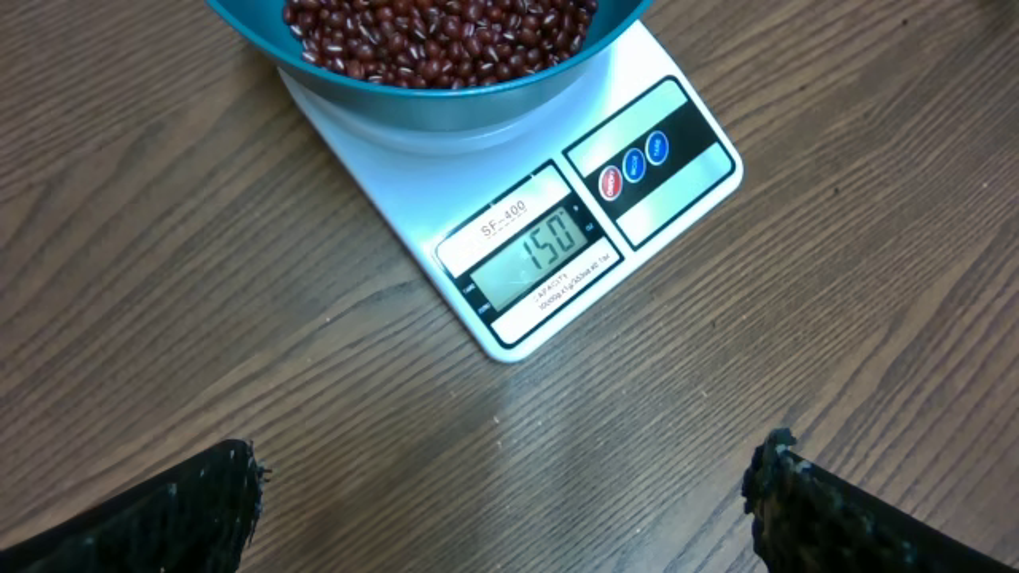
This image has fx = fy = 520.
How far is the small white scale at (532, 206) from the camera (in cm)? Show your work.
Physical size ~ 15.0 cm
Edges: (391, 225), (646, 32)
Size in the image = sqrt((646 - 391)**2 + (225 - 32)**2) = 320 px
Distance from the camera = focal length * physical size / size in the image = 520 * 15.0 / 320 = 24.4 cm
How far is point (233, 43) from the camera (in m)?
0.246
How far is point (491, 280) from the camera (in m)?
0.222
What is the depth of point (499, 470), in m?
0.228
